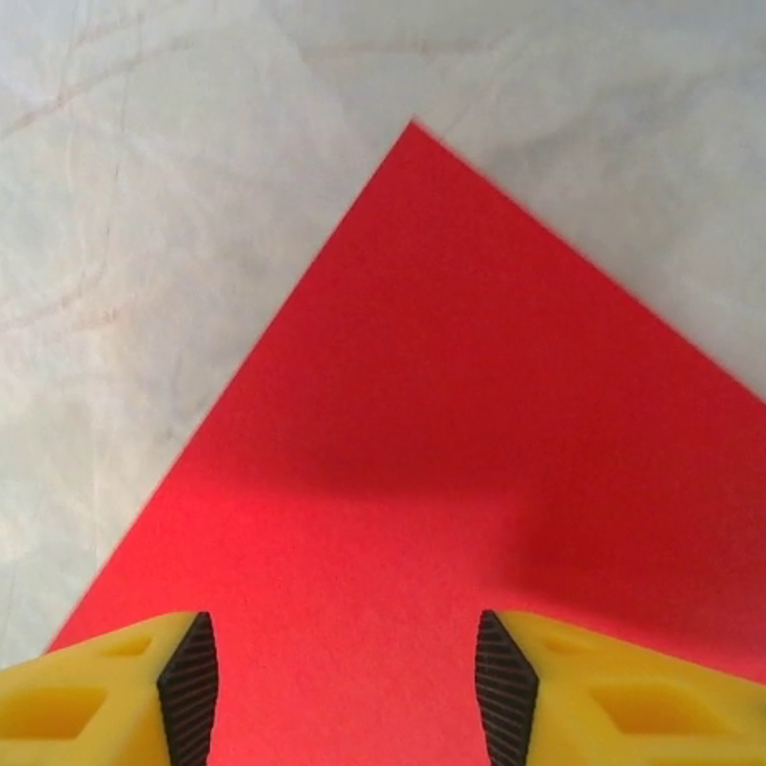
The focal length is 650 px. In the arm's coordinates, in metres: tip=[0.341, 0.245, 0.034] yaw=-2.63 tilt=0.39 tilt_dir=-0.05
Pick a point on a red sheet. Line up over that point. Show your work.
Red sheet: pixel (462, 429)
Going straight down, the gripper lands at: (387, 568)
Offset right in the picture ≈ 0.012 m
Offset up in the picture ≈ 0.026 m
Picture right, in the arm's axes = (cos(yaw), sin(yaw)) = (cos(-2.63), sin(-2.63)) = (-0.872, -0.490)
Picture up, in the arm's axes = (-sin(yaw), cos(yaw)) = (0.490, -0.872)
Move = offset right × picture right + offset up × picture up = 0.012 × (-0.872, -0.490) + 0.026 × (0.490, -0.872) = (0.002, -0.029) m
Target = tip + move = (0.341, 0.245) + (0.002, -0.029) = (0.343, 0.216) m
Length of the move = √(0.002² + (-0.029)²) = 0.029 m
Lined up before moving (within 0.02 m)? 0.029 ≥ 0.02, so no
